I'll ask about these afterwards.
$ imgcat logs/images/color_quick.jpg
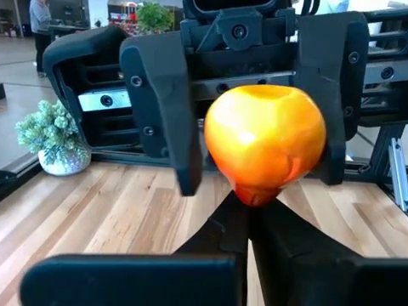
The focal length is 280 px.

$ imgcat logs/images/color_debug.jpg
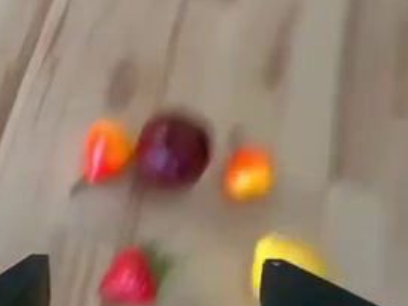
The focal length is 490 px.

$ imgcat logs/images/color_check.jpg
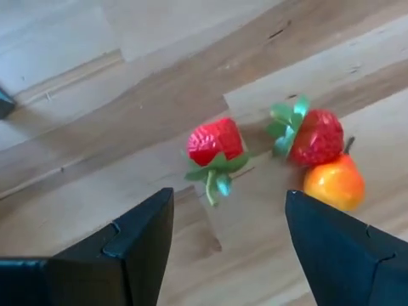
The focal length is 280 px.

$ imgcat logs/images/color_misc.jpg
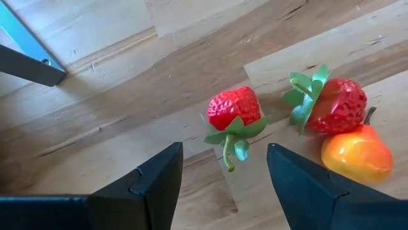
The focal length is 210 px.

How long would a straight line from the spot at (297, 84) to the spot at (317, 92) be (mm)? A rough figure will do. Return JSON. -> {"estimate_mm": 14}
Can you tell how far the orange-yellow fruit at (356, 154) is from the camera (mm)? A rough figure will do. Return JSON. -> {"estimate_mm": 102}
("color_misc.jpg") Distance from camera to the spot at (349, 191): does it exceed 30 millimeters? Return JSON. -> {"estimate": true}
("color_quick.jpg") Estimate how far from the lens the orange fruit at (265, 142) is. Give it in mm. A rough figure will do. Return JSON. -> {"estimate_mm": 70}
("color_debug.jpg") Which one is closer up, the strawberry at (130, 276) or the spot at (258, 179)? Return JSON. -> {"estimate": "strawberry at (130, 276)"}
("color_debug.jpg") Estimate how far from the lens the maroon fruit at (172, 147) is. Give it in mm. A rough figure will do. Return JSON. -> {"estimate_mm": 289}
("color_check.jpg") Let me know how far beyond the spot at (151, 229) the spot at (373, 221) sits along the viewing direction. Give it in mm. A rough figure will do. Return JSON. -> {"estimate_mm": 95}
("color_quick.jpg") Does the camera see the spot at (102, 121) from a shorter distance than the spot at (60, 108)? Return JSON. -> {"estimate": true}
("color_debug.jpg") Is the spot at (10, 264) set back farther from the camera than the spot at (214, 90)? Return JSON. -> {"estimate": false}
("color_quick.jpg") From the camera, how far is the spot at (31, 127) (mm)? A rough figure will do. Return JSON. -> {"estimate_mm": 523}
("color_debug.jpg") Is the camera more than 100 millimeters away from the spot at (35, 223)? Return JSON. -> {"estimate": true}
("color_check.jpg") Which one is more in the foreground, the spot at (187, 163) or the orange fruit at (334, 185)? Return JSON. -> {"estimate": "orange fruit at (334, 185)"}
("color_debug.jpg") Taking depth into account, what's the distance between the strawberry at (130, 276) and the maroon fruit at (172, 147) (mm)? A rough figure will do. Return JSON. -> {"estimate_mm": 78}
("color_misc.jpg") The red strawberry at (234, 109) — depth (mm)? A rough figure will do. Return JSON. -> {"estimate_mm": 111}
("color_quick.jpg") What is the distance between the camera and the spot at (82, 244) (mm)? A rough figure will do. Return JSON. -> {"estimate_mm": 399}
